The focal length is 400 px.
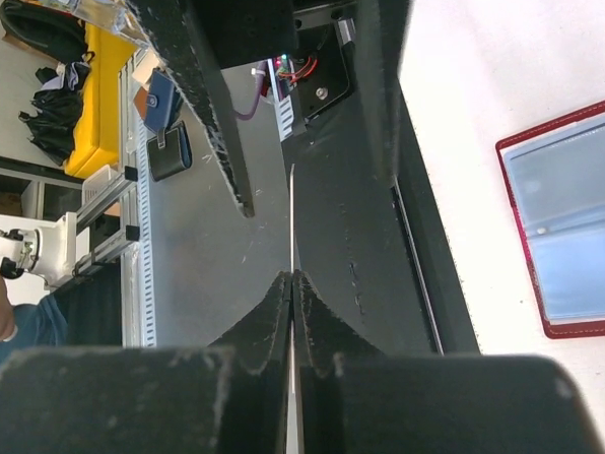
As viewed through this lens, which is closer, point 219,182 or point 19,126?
point 219,182

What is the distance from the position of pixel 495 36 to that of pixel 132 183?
25.88 inches

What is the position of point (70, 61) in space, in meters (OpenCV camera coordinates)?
(-1.387, -0.988, 2.339)

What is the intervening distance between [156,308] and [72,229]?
1.311ft

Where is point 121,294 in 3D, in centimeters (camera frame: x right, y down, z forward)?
(-34.7, 12.8, 74.7)

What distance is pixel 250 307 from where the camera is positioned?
0.50 m

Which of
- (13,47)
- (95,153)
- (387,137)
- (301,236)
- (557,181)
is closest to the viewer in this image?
(387,137)

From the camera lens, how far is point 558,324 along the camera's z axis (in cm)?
27.5

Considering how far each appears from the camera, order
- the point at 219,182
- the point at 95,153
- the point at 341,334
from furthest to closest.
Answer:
the point at 95,153 > the point at 219,182 > the point at 341,334

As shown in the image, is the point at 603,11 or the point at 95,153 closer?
the point at 603,11

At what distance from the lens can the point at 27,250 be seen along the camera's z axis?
2.780ft

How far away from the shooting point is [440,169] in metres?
0.36

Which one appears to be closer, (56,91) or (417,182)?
(417,182)

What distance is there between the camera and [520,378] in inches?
1.27

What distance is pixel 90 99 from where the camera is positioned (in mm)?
2217

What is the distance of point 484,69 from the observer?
13.60 inches

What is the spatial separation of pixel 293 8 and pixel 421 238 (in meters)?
0.25

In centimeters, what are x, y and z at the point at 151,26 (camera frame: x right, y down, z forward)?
(-5.0, -6.6, 12.9)

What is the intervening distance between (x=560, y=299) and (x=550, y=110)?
14.4 centimetres

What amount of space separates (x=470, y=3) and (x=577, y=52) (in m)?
0.11

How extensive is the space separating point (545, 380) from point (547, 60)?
14.13 inches

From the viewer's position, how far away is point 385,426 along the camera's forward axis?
0.03 metres

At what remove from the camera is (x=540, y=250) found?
29.0 centimetres
